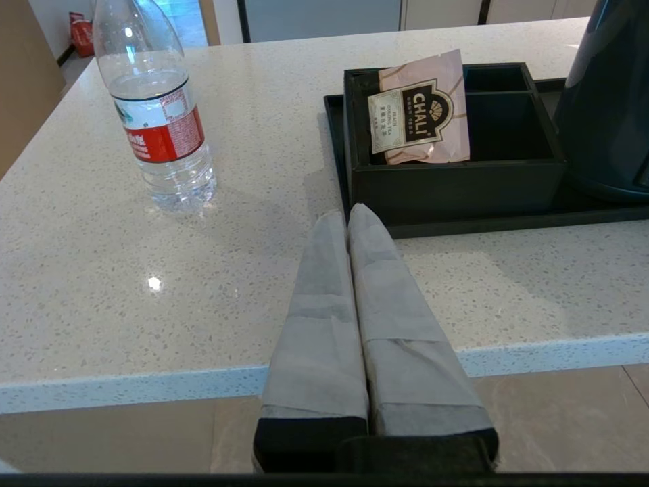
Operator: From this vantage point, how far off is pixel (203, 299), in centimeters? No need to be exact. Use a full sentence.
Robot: In camera coordinates, pixel (203, 299) has a depth of 34 centimeters.
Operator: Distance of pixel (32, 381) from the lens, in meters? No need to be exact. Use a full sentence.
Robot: Seen from the camera, pixel (32, 381) lies at a depth of 0.29 meters.
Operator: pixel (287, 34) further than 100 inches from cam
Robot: No.
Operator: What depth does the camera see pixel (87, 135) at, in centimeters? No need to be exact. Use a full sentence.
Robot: From the lens, pixel (87, 135) is about 52 centimeters away.
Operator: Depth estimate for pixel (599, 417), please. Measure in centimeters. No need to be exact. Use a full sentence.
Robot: Pixel (599, 417) is at a depth of 118 centimeters.
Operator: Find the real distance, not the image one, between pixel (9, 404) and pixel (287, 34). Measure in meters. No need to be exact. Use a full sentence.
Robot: The straight-line distance between pixel (9, 404) and pixel (287, 34) is 1.77 meters.
